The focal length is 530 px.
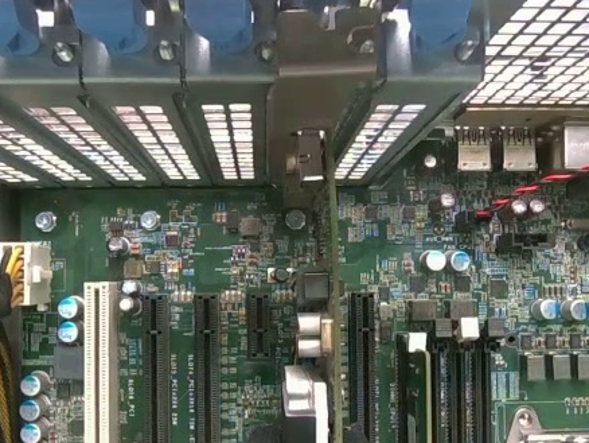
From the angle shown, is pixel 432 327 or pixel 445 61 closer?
pixel 445 61

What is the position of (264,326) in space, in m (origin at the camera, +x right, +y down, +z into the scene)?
(-0.012, 0.042, 0.209)

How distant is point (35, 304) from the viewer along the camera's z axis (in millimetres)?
194

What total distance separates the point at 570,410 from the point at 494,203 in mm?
93

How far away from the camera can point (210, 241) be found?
21.5cm

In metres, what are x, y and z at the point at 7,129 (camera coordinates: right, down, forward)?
(-0.075, -0.024, 0.137)

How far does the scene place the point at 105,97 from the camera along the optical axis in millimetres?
117

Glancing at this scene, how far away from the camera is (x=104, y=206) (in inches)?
8.46

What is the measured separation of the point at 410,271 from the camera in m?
0.218

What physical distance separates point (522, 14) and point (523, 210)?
10.2cm

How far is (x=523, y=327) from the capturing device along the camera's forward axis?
21.8 centimetres

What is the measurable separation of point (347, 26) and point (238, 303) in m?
0.129

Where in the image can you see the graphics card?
[315,341]

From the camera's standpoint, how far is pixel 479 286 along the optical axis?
0.219m

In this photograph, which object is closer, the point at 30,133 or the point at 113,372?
the point at 30,133

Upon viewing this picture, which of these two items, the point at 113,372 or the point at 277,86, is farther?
the point at 113,372

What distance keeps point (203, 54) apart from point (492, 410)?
0.181 meters

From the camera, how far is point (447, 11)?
4.02 inches
